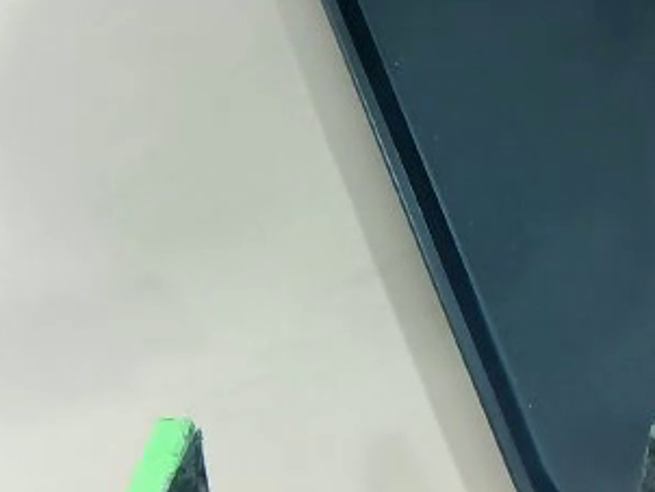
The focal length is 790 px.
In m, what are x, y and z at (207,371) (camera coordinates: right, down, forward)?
(-0.039, 0.040, 0.246)

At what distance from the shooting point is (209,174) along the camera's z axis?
0.257 meters

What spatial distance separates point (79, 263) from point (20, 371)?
4.1 cm

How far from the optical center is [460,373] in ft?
0.817

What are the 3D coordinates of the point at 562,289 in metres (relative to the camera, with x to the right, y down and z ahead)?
(0.078, 0.015, 0.252)

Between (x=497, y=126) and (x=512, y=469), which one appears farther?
(x=497, y=126)

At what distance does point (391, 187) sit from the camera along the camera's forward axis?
0.850 ft

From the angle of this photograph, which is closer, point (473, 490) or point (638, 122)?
point (473, 490)

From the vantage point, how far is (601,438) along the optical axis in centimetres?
24.4

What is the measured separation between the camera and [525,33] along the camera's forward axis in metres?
0.268

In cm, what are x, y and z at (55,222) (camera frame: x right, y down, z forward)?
(-9.2, -0.7, 25.2)

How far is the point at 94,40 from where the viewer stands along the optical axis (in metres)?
0.263

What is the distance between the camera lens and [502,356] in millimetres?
247

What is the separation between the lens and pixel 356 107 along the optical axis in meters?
0.264

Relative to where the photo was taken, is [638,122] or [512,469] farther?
[638,122]

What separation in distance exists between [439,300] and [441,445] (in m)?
0.048

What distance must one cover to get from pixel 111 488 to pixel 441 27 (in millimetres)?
193

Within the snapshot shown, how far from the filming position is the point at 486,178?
258mm

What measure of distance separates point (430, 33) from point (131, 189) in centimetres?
11.6

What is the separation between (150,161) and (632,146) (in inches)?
6.62

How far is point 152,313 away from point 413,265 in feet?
0.283
